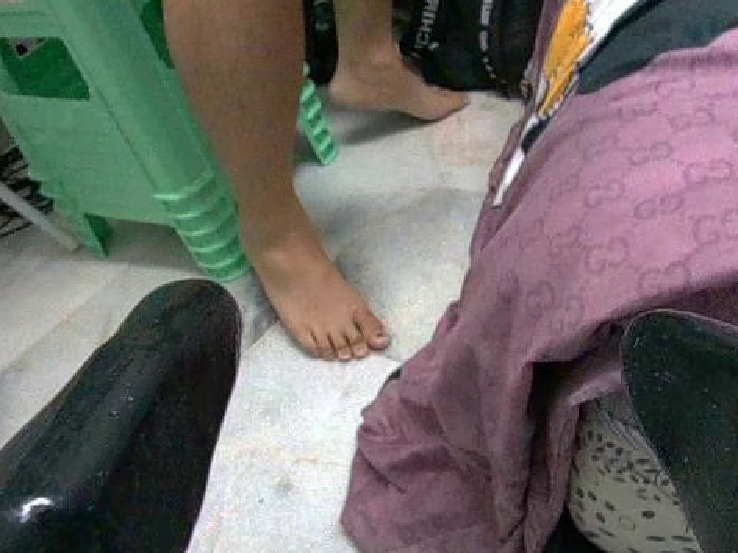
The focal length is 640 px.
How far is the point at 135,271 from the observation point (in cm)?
99.0

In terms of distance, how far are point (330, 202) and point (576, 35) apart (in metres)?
0.630

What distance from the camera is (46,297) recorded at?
1008 mm

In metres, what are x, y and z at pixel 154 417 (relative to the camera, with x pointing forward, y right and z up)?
(0.069, -0.023, -0.015)

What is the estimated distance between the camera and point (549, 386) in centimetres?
24.4

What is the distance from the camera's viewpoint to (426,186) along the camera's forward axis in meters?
0.941

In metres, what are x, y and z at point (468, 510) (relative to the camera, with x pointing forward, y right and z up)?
(0.490, 0.078, -0.185)

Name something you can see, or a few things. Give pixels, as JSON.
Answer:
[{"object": "green plastic stool", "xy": [69, 85]}]

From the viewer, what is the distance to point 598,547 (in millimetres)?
337

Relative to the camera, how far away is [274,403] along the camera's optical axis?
74.7 cm

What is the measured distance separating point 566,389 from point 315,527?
0.466 m

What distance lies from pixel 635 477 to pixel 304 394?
1.730 ft

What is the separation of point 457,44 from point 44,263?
2.575 feet

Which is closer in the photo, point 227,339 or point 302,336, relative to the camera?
point 227,339

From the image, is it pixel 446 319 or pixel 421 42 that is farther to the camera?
pixel 421 42

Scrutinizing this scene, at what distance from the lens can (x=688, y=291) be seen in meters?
0.185

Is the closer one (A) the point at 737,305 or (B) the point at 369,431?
(A) the point at 737,305

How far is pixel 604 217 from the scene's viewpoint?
20.4 cm
